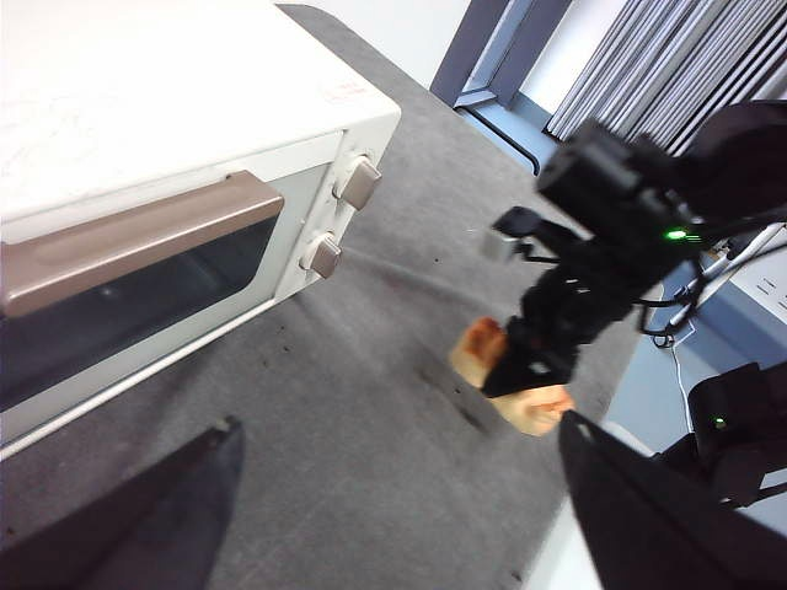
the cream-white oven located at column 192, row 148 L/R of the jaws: Left.
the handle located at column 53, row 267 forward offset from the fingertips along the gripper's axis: 8 centimeters.
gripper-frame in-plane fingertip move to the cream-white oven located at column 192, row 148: Left 10 centimeters / up 4 centimeters.
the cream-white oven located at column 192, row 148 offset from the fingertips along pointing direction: 16 centimeters.
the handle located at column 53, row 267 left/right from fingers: Left 12 centimeters.
